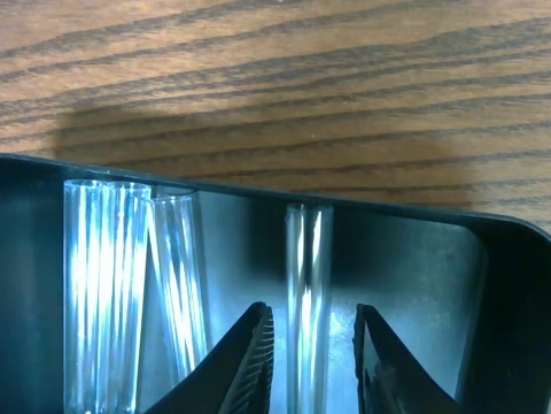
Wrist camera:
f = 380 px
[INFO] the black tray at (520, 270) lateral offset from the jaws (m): right 0.07
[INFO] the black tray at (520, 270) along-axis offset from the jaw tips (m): 0.03
